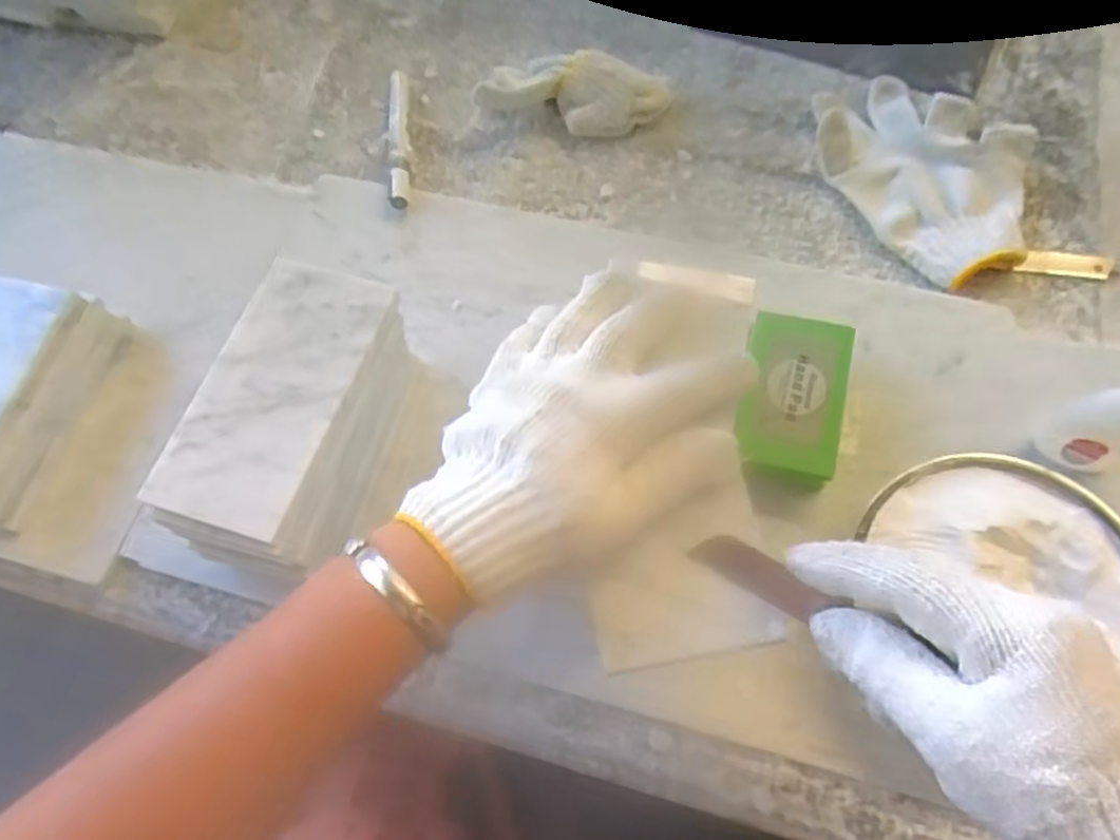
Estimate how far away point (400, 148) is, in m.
0.567
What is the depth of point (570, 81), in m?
0.554
